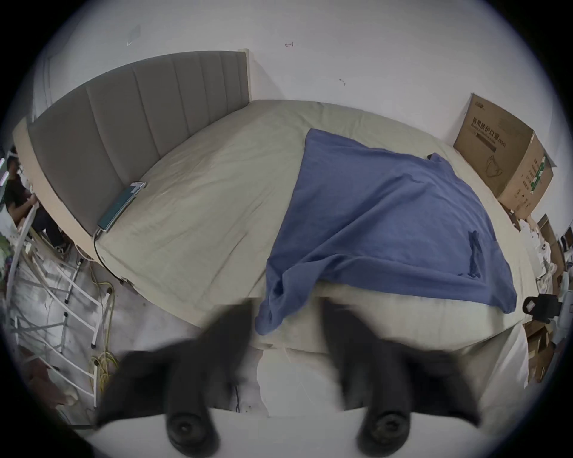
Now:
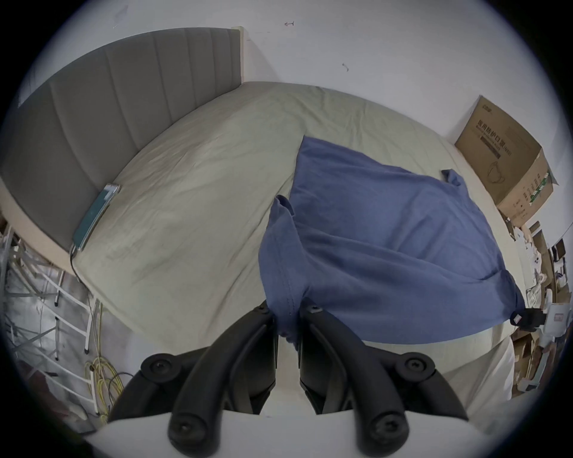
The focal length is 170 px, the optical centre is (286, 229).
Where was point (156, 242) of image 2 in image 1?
[177, 220]
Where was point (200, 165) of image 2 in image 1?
[216, 166]
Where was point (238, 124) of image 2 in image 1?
[247, 135]
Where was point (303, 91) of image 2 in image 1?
[305, 107]
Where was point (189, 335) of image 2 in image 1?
[197, 286]
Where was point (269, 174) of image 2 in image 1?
[272, 171]
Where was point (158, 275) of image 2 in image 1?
[177, 242]
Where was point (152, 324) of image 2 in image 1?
[166, 279]
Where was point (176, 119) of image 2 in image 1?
[192, 133]
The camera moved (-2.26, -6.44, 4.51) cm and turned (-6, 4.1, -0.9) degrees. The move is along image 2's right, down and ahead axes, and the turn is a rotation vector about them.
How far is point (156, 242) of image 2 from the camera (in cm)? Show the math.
Same point in image 1: (177, 220)
Lens distortion: too large to triangulate
Depth ≈ 19.4 cm
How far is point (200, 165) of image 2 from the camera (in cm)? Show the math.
Same point in image 1: (216, 166)
Lens distortion: too large to triangulate
Depth ≈ 28.5 cm
